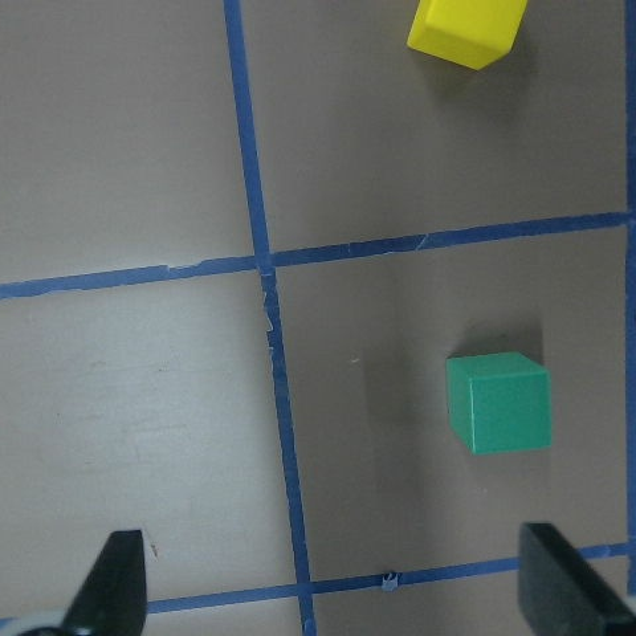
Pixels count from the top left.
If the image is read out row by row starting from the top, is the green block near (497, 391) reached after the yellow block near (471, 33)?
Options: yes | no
yes
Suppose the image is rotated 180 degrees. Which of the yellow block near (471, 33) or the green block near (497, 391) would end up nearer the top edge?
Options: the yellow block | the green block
the green block
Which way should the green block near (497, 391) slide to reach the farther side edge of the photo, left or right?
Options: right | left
left
